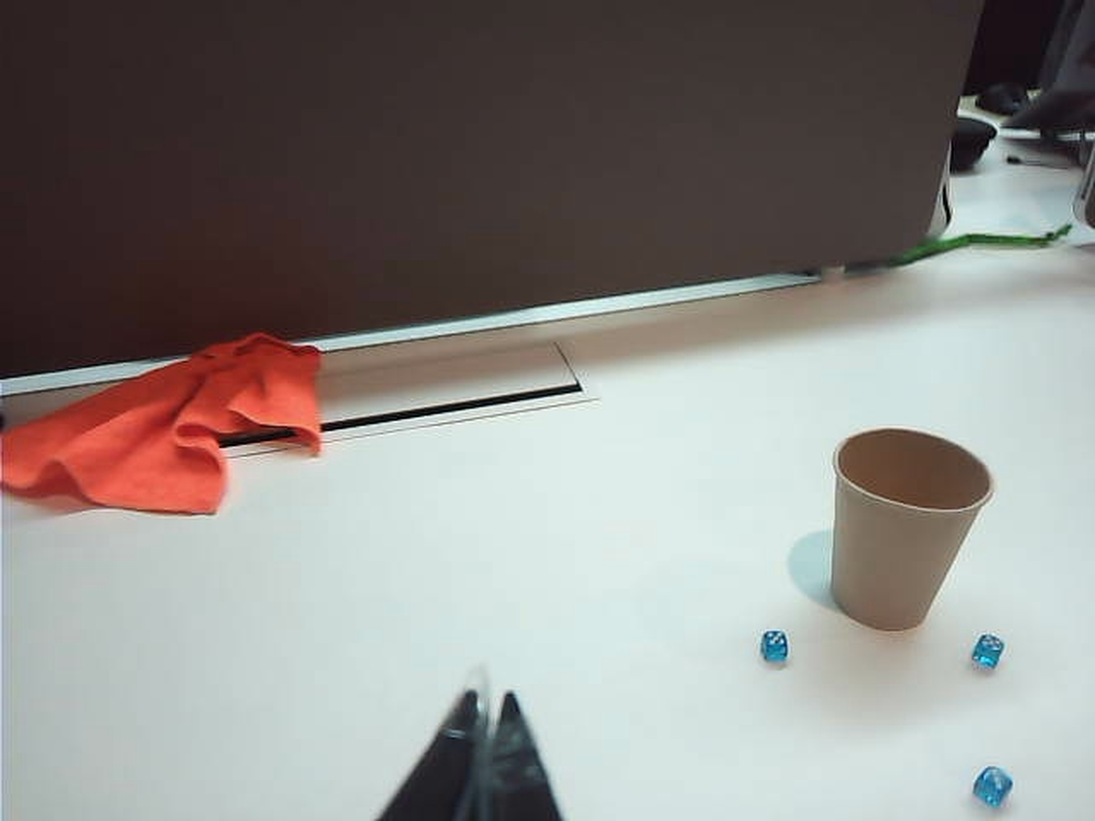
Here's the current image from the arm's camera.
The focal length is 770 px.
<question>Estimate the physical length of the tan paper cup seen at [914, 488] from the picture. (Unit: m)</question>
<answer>It's about 0.106 m long.</answer>
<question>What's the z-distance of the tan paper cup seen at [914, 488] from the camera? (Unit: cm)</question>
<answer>The tan paper cup seen at [914, 488] sits about 42.9 cm away.</answer>
